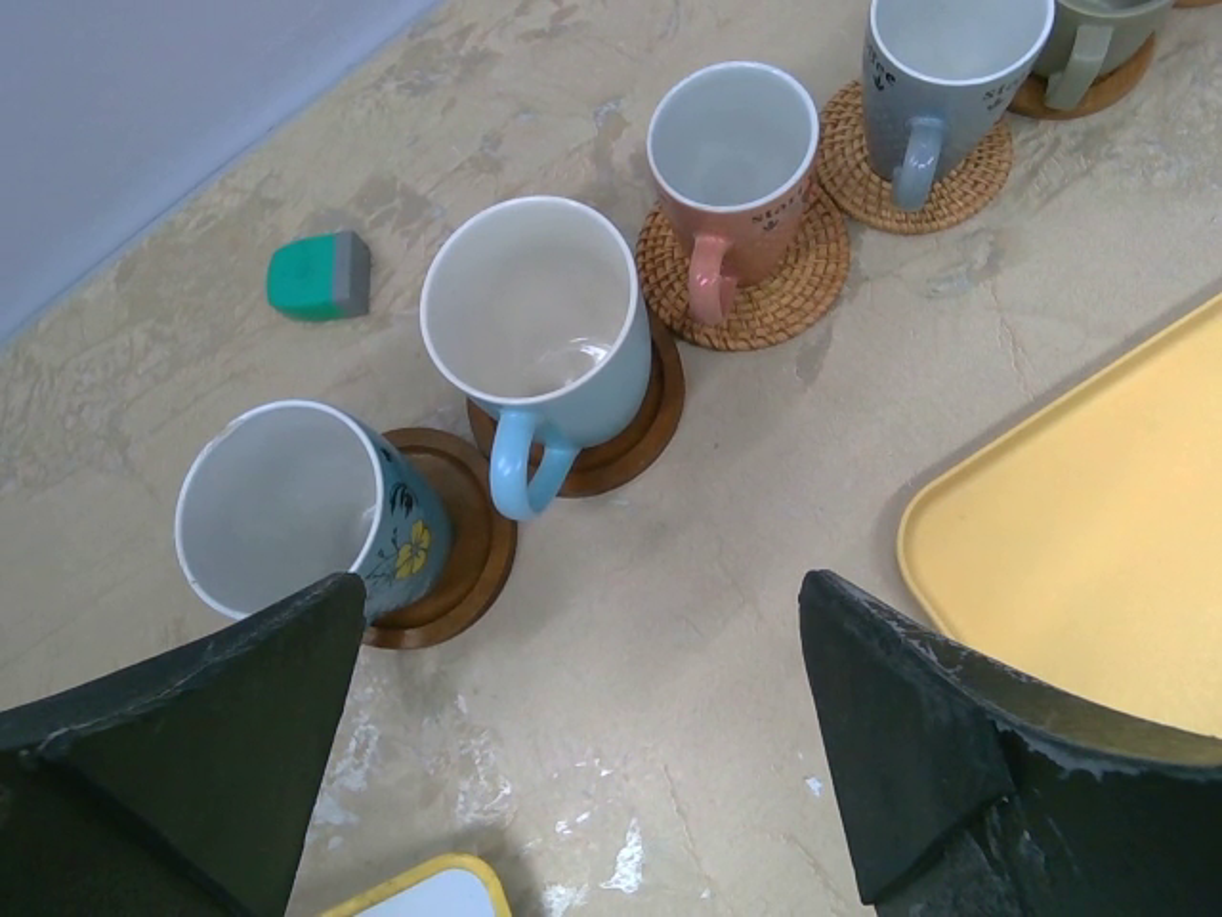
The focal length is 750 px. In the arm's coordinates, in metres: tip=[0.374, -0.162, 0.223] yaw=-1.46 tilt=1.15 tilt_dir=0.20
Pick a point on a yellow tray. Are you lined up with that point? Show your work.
Yellow tray: at (1062, 553)
Spot straight below the gripper: (683, 654)
Error right in the picture ≈ 0.165 m
Error up in the picture ≈ 0.040 m
Picture right, in the arm's axes = (cos(yaw), sin(yaw)) = (cos(-1.46), sin(-1.46)) = (0.111, -0.994)
Picture up, in the arm's axes = (-sin(yaw), cos(yaw)) = (0.994, 0.111)
Move = error right × picture right + error up × picture up = 0.165 × (0.111, -0.994) + 0.040 × (0.994, 0.111) = (0.058, -0.160) m
Goal = tip + move = (0.374, -0.162) + (0.058, -0.160) = (0.432, -0.322) m
Length of the move = √(0.058² + (-0.160)²) = 0.170 m
Lined up (within 0.02 m)? 0.170 ≥ 0.02, so no
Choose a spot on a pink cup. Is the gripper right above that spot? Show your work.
Pink cup: at (732, 144)
Spot straight below the gripper: (683, 654)
Error right in the picture ≈ 0.034 m
Error up in the picture ≈ 0.216 m
Picture right, in the arm's axes = (cos(yaw), sin(yaw)) = (cos(-1.46), sin(-1.46)) = (0.111, -0.994)
Picture up, in the arm's axes = (-sin(yaw), cos(yaw)) = (0.994, 0.111)
Move = error right × picture right + error up × picture up = 0.034 × (0.111, -0.994) + 0.216 × (0.994, 0.111) = (0.218, -0.010) m
Goal = tip + move = (0.374, -0.162) + (0.218, -0.010) = (0.592, -0.172) m
Length of the move = √(0.218² + (-0.010)²) = 0.218 m
Lined up (within 0.02 m)? 0.218 ≥ 0.02, so no
